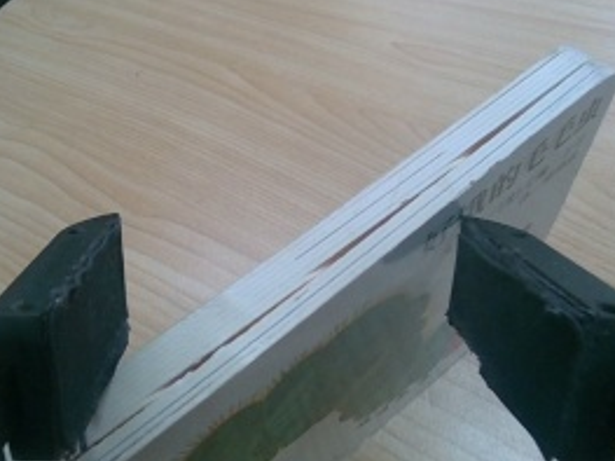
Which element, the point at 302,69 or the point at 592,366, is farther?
the point at 302,69

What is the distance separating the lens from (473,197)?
4.17 inches

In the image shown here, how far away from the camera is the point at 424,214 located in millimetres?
96

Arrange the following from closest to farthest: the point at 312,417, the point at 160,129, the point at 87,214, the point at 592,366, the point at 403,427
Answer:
the point at 592,366 < the point at 312,417 < the point at 403,427 < the point at 87,214 < the point at 160,129

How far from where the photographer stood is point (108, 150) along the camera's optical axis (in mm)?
289

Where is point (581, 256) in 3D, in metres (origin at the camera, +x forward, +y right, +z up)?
(0.223, 0.111, -0.010)

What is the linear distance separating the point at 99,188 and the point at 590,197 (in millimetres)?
243

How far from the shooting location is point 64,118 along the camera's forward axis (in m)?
0.310

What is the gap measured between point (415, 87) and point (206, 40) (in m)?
0.143

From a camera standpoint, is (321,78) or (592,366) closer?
(592,366)

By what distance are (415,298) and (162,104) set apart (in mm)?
233

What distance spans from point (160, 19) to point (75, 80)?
0.247 feet

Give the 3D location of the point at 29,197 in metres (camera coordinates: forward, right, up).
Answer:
(0.278, -0.162, 0.019)

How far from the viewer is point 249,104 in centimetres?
29.4

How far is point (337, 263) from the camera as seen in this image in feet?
0.301

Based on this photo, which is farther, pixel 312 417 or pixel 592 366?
pixel 312 417

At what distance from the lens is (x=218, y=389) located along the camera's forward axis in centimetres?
8.1

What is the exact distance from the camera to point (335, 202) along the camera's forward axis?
25.1 cm

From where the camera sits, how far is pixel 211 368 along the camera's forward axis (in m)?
0.083

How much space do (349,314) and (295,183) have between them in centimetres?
15.4

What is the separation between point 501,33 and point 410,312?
0.226 metres

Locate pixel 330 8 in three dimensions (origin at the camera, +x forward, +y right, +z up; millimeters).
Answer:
(331, 14, 144)

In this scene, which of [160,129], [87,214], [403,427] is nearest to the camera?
[403,427]
